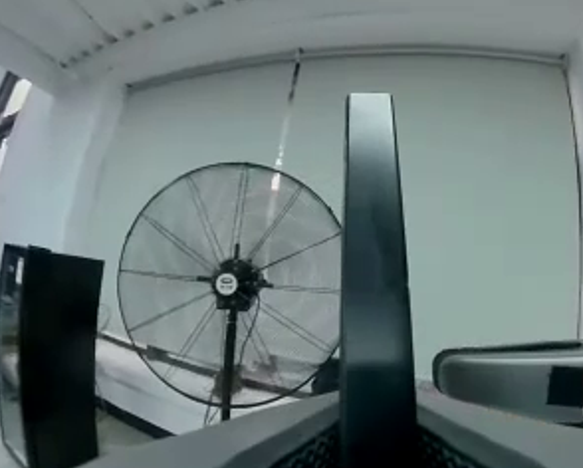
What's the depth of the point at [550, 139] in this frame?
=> The point at [550, 139] sits about 48.3 inches away.
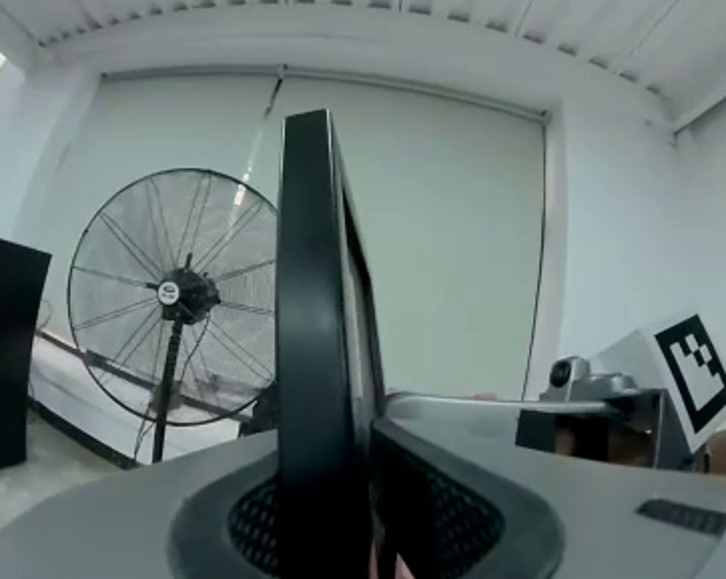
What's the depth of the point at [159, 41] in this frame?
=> The point at [159, 41] sits about 60.3 inches away.
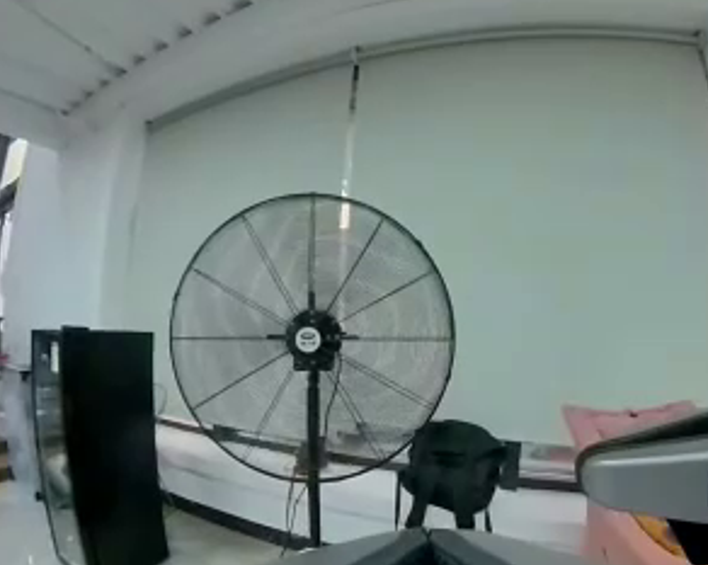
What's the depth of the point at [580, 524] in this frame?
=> The point at [580, 524] sits about 39.1 inches away.
